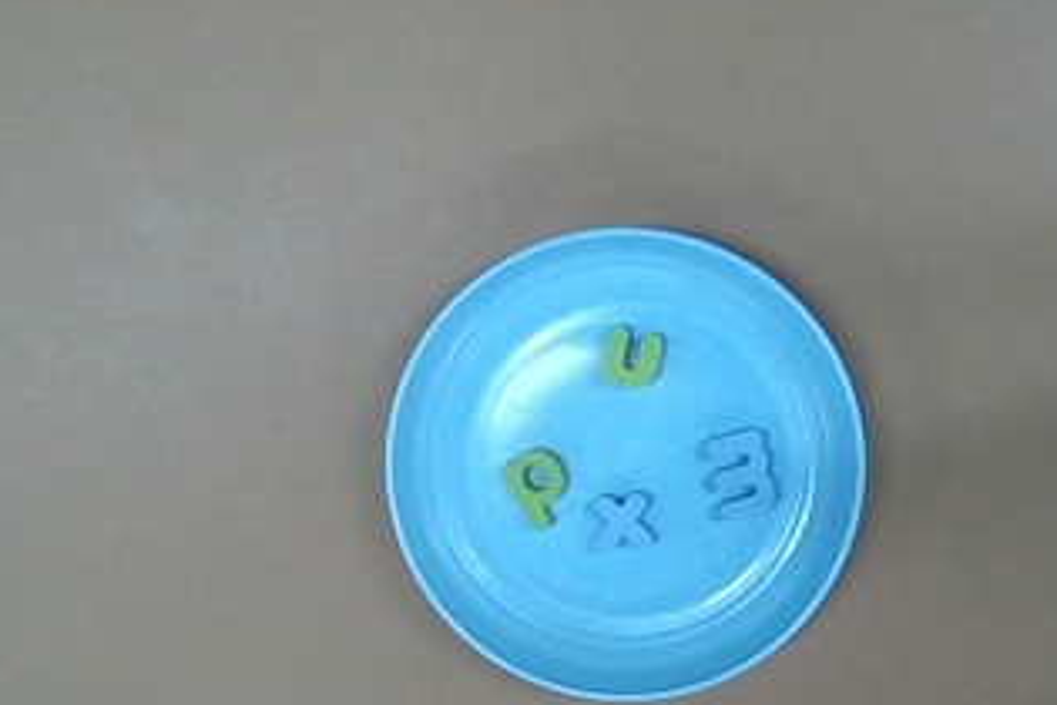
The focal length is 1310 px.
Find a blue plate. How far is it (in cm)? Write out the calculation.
Pixel: (622, 428)
Opposite edges: (387, 464), (864, 464)
Size in pixels = 864 - 387 = 477 px
Real size ≈ 20.0 cm
Depth = focal length * real size / size in pixels = 1310 * 20.0 / 477 = 54.9 cm
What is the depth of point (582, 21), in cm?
54.7
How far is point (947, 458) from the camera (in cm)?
56.2
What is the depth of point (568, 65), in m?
0.550
